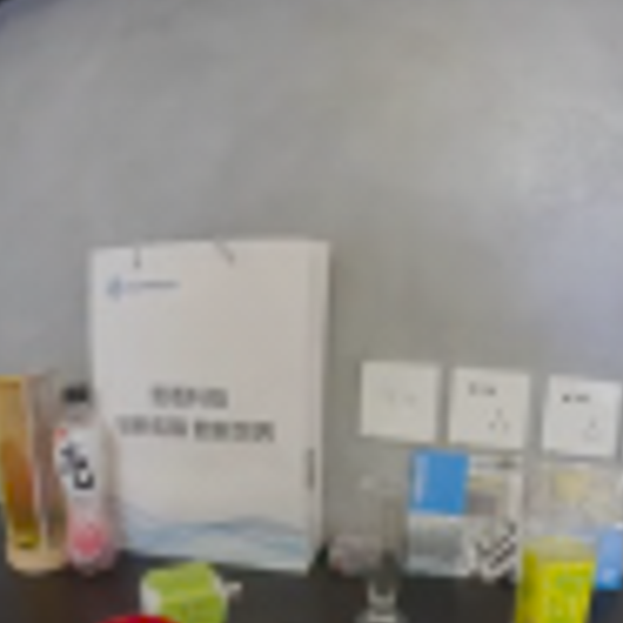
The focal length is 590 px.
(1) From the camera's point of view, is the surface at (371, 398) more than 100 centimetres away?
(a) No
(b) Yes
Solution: (a) No
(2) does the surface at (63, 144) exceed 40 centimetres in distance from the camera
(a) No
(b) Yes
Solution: (b) Yes
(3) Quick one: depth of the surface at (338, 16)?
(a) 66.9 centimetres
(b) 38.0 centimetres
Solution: (a) 66.9 centimetres
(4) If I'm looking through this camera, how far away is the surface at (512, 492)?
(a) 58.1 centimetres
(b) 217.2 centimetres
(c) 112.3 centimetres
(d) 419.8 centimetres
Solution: (a) 58.1 centimetres
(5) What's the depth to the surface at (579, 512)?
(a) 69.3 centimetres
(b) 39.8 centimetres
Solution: (b) 39.8 centimetres
